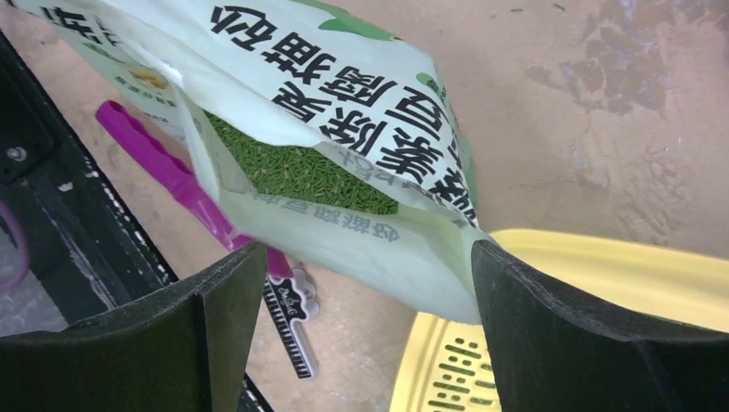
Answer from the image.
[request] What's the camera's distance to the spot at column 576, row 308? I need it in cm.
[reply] 8.2
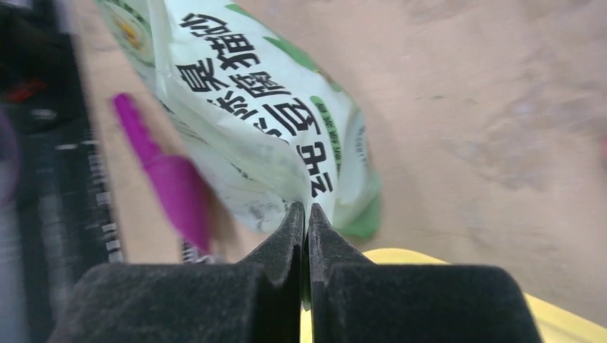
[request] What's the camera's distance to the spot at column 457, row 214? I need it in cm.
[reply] 30.9
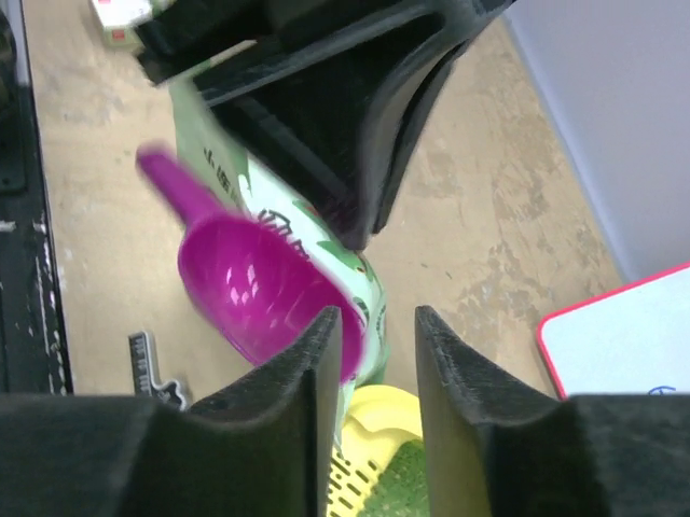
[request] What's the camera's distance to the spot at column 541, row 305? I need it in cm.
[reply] 60.9
